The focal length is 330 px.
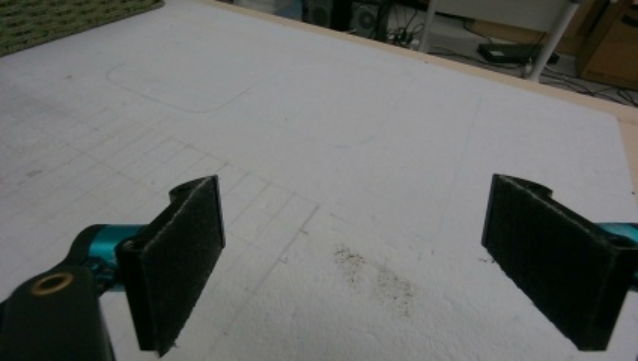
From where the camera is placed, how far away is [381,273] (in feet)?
0.606

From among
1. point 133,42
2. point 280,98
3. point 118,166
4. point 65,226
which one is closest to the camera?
point 65,226

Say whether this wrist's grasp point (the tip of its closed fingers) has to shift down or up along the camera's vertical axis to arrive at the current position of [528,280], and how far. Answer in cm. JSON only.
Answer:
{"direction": "down", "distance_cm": 1.9}

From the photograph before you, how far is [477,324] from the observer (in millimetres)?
167

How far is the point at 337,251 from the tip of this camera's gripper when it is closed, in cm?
8.9

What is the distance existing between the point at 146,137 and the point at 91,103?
82 millimetres

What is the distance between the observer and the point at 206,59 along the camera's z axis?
0.363 metres

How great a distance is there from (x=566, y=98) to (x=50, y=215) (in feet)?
1.578

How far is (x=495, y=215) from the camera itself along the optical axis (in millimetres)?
95

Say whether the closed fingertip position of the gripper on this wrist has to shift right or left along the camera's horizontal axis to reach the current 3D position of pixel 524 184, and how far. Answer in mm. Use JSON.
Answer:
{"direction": "right", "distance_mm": 46}

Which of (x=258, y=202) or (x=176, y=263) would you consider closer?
(x=176, y=263)

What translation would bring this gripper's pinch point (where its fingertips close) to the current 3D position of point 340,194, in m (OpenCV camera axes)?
(0.007, 0.004, 0.114)

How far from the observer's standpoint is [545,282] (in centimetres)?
7.7

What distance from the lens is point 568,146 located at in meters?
0.281

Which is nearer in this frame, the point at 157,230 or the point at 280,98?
the point at 157,230

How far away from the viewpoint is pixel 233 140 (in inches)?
10.36

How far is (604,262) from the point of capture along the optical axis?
2.42 inches

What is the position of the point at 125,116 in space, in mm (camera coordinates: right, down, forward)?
(-166, -54, 279)

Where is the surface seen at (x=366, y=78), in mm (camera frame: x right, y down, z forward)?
(51, -108, 348)

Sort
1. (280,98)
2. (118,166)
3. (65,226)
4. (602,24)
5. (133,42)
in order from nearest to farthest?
(65,226), (118,166), (280,98), (133,42), (602,24)

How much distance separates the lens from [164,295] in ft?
0.216

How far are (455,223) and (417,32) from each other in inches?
86.20

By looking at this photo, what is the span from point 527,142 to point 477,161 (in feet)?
0.205

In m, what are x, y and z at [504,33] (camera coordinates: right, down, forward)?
(1.228, -0.964, 2.140)

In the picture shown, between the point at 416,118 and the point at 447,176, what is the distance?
7.8 cm

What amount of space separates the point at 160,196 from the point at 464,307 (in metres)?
0.196

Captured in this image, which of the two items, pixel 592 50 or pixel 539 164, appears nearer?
pixel 539 164
